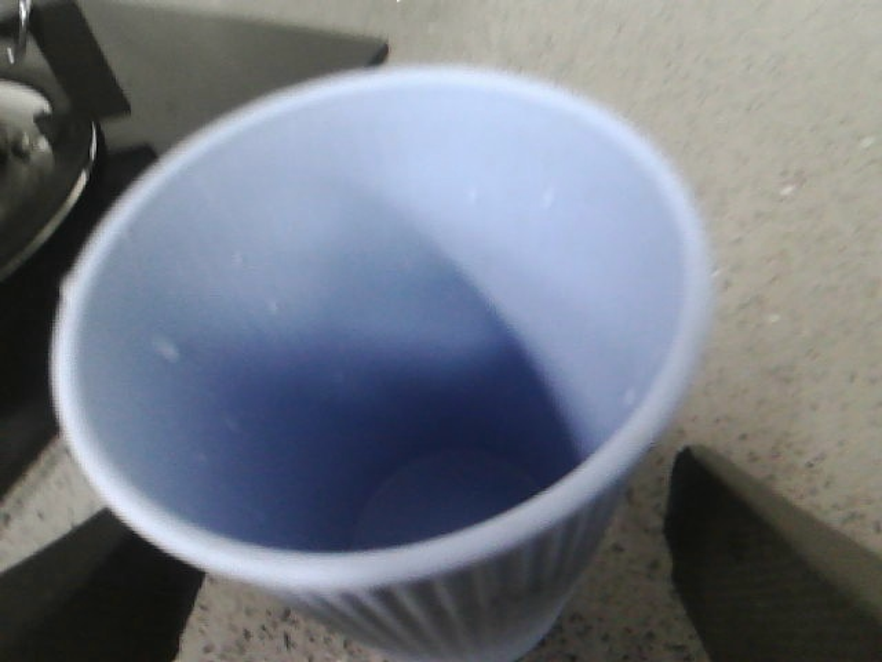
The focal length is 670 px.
[INFO] in-plane offset from the gripper axis to the cup: left 0.012 m and up 0.022 m
[INFO] the cup distance from lens: 0.138 m
